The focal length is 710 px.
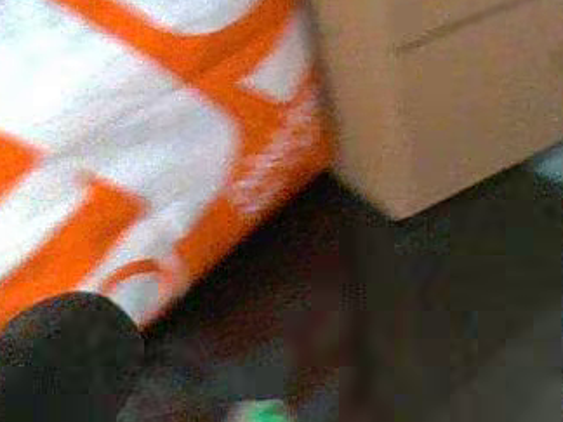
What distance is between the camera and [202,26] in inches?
15.50

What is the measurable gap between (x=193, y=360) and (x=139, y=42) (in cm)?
18.3

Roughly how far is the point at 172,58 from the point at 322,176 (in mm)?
176

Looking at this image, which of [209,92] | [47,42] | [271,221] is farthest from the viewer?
[271,221]

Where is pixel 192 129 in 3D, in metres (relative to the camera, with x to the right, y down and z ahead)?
(-0.051, -0.046, 0.410)

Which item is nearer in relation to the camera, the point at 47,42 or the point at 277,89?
the point at 47,42

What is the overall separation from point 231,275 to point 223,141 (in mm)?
96

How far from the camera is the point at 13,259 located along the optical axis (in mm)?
377

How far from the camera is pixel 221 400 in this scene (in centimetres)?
39.3

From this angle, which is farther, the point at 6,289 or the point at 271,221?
the point at 271,221

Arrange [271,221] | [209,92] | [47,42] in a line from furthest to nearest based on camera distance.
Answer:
[271,221] → [209,92] → [47,42]

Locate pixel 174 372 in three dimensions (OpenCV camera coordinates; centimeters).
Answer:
(-6.4, 9.6, 41.6)

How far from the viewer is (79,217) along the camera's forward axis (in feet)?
1.266

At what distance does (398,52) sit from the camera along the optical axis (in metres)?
0.415

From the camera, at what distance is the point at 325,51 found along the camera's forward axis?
457 mm

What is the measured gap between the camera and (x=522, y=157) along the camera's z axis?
1.643 ft

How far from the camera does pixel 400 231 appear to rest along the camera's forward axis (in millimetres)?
474

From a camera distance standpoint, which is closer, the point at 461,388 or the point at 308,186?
the point at 461,388

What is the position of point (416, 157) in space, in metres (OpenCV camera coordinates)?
(0.086, -0.034, 0.457)

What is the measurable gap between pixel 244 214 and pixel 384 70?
124mm

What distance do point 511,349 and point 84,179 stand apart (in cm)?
25.1

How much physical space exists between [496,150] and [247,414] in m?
0.248

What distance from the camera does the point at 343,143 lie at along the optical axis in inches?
19.41
